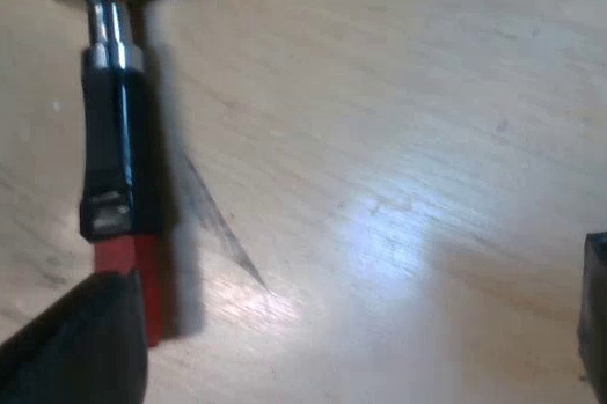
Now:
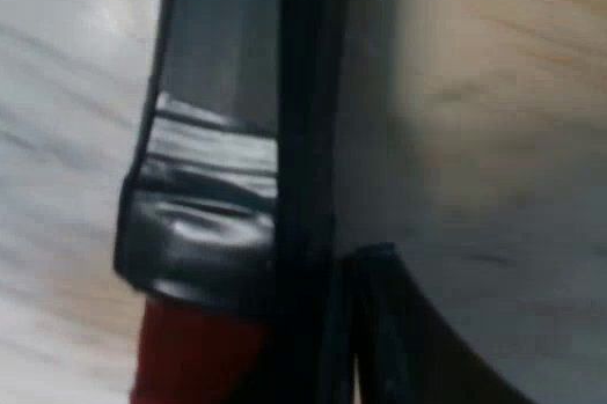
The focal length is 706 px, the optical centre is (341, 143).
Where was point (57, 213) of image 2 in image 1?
out of view
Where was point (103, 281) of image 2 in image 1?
out of view
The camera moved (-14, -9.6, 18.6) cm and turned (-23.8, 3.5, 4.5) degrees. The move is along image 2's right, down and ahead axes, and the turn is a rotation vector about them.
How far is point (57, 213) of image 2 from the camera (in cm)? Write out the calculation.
Same point in image 1: out of view, so can't triangulate
Depth ≈ 12.7 cm
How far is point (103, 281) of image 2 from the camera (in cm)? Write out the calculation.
Same point in image 1: out of view, so can't triangulate
Depth ≈ 13.0 cm
